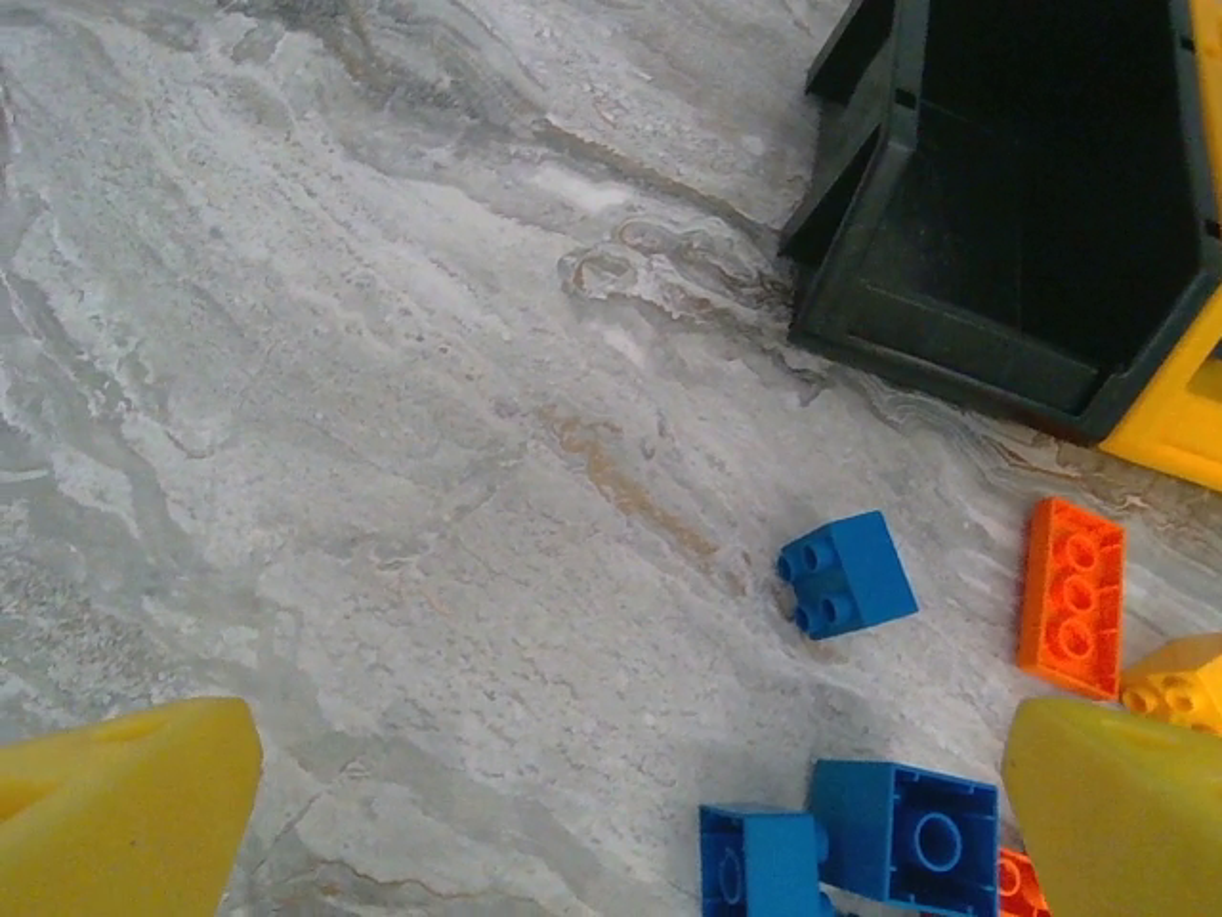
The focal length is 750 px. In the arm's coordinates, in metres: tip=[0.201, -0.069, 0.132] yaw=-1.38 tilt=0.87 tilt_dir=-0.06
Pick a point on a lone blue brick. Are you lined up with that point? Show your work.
Lone blue brick: pixel (844, 575)
Going straight down, the gripper lands at: (506, 755)
Error right in the picture ≈ 0.091 m
Error up in the picture ≈ 0.048 m
Picture right, in the arm's axes = (cos(yaw), sin(yaw)) = (cos(-1.38), sin(-1.38)) = (0.190, -0.982)
Picture up, in the arm's axes = (-sin(yaw), cos(yaw)) = (0.982, 0.190)
Move = error right × picture right + error up × picture up = 0.091 × (0.190, -0.982) + 0.048 × (0.982, 0.190) = (0.064, -0.080) m
Target = tip + move = (0.201, -0.069) + (0.064, -0.080) = (0.265, -0.149) m
Distance to move = √(0.064² + (-0.080)²) = 0.102 m
Lined up (within 0.02 m)? 0.102 ≥ 0.02, so no
